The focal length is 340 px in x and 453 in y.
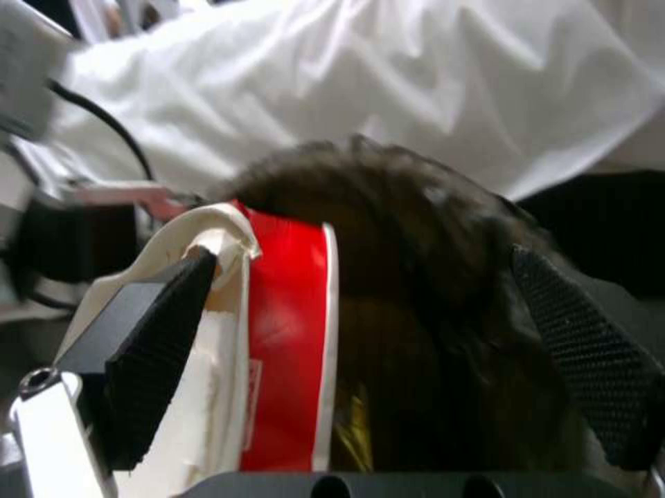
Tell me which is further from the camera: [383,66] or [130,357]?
[383,66]

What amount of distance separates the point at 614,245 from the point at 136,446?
474 millimetres

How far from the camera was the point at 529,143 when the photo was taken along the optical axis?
0.990 feet

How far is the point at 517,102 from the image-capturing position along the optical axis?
0.295 meters

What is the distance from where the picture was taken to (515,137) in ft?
0.995

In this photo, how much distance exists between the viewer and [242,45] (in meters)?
0.366

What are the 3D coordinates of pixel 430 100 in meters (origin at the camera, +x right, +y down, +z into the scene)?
(0.088, -0.105, 0.314)

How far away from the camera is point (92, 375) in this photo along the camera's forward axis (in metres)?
0.070

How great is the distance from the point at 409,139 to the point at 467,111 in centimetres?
5.5

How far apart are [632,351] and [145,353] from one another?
11.2 cm

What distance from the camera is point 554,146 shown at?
11.67 inches

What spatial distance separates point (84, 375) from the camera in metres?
0.070

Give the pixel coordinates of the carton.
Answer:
(287, 333)

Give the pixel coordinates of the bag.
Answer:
(416, 208)

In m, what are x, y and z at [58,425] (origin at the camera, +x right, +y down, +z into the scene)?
(-0.051, 0.024, 0.061)

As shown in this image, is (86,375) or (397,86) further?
(397,86)

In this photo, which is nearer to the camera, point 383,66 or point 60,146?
point 383,66

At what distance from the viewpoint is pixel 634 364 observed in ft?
0.241

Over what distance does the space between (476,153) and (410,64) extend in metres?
0.089
